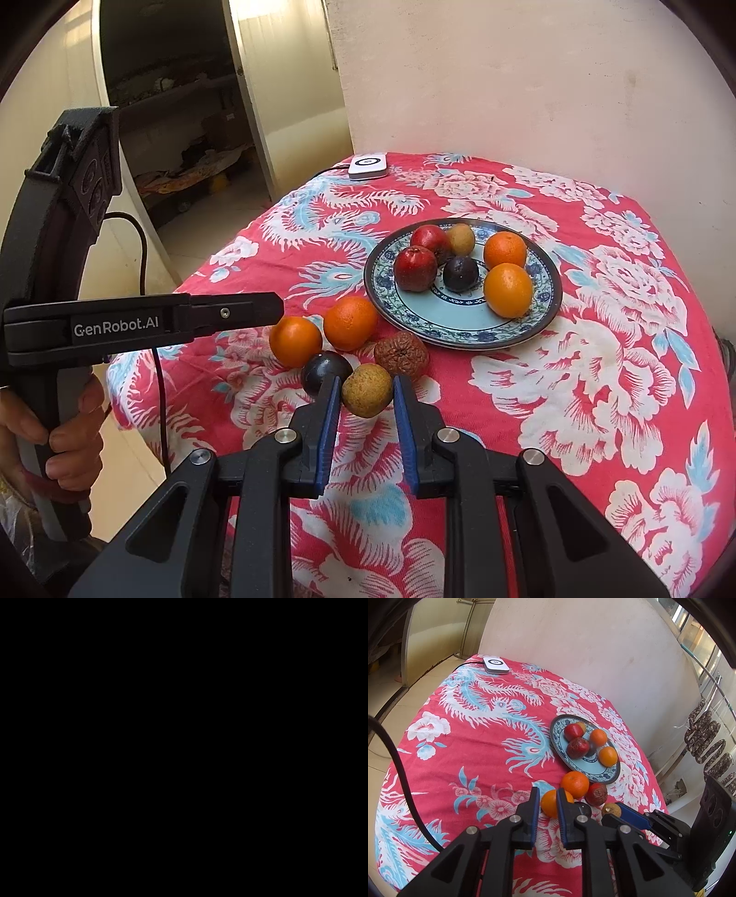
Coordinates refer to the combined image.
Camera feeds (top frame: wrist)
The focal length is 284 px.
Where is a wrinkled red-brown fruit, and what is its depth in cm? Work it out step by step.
Position in the image: (401, 354)
Edges: (381, 339), (424, 371)
Span in pixels = sqrt((424 - 381)^2 + (371 - 339)^2) = 54 px
True span ≈ 2.8 cm
Distance = focal length * true span / span in pixels = 284 * 2.8 / 54 = 14.7 cm
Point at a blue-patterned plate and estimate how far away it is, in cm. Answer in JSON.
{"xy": [543, 304], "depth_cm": 16.9}
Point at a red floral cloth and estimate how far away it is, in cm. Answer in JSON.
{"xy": [598, 368], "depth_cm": 13.4}
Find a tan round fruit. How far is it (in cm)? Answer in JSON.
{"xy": [367, 390], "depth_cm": 11.4}
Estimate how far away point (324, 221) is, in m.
0.31
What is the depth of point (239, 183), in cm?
245.3
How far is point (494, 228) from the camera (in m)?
0.23
